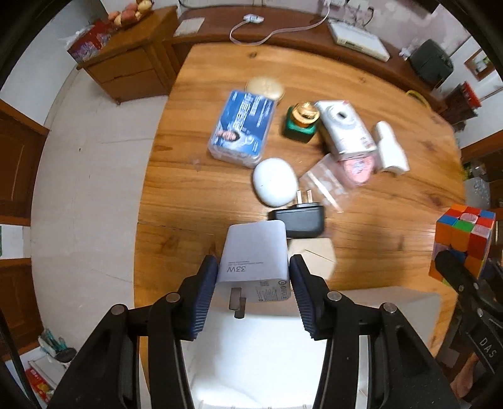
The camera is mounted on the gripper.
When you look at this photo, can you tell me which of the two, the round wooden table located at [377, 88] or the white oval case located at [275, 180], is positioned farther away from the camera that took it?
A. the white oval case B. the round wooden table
B
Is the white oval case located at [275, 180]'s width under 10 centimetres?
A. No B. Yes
B
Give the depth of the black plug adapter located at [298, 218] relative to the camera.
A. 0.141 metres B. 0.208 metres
B
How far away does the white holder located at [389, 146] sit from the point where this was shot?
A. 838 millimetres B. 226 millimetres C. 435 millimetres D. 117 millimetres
B
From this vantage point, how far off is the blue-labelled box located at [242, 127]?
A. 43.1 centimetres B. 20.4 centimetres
B
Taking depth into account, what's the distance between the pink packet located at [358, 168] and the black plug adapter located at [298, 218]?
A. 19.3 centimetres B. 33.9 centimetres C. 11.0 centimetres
C
